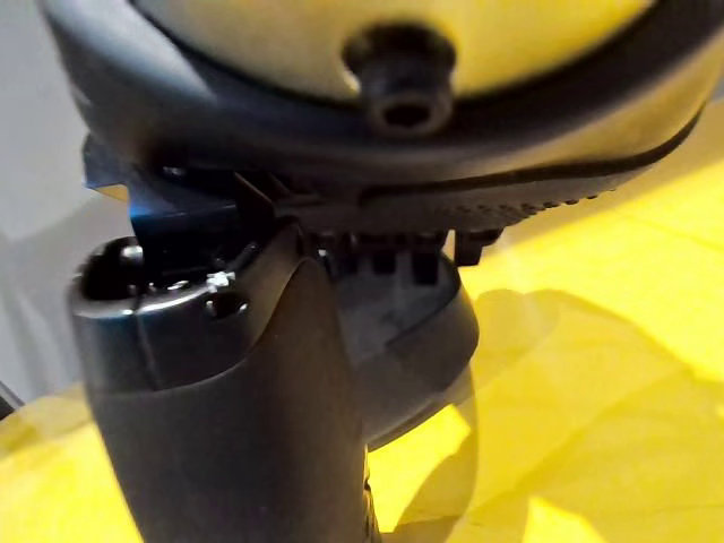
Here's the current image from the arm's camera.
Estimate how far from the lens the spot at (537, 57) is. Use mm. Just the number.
48
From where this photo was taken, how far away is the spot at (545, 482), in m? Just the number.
0.100
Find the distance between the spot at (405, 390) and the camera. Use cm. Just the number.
10.6
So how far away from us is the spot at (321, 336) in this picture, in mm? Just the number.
65
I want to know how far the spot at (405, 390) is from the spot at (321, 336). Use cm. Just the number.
5.1
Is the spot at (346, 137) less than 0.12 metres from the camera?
Yes
